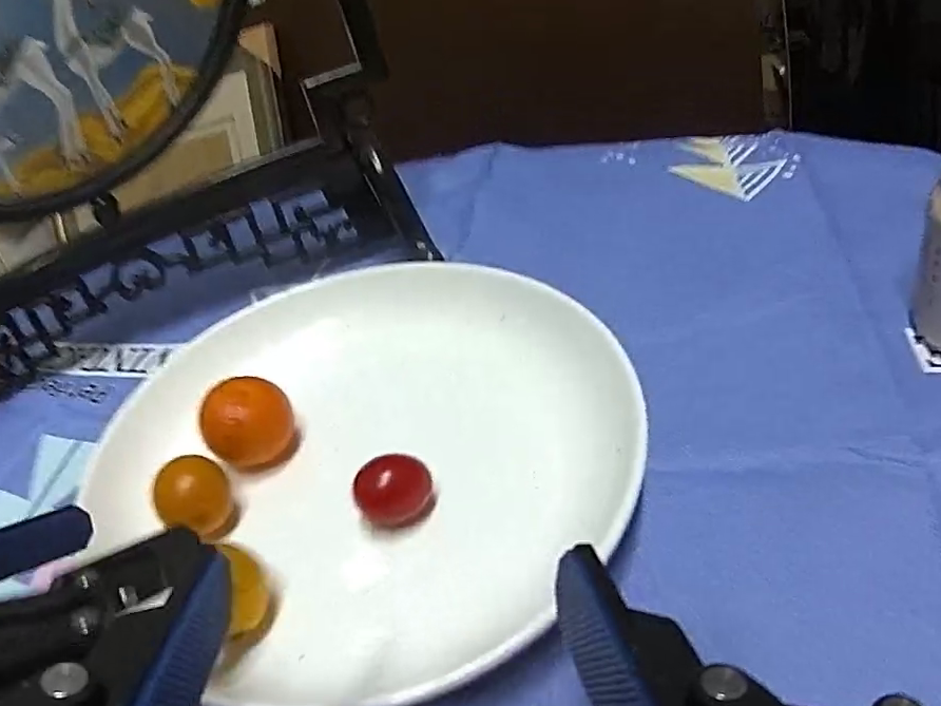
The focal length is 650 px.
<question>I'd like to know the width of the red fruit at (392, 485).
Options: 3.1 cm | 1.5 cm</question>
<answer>3.1 cm</answer>
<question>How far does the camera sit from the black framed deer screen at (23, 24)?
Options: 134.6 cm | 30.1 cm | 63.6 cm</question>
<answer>30.1 cm</answer>
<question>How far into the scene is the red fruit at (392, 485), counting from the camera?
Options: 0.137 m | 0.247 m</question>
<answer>0.247 m</answer>
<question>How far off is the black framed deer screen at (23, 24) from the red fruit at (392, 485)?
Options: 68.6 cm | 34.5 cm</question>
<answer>34.5 cm</answer>
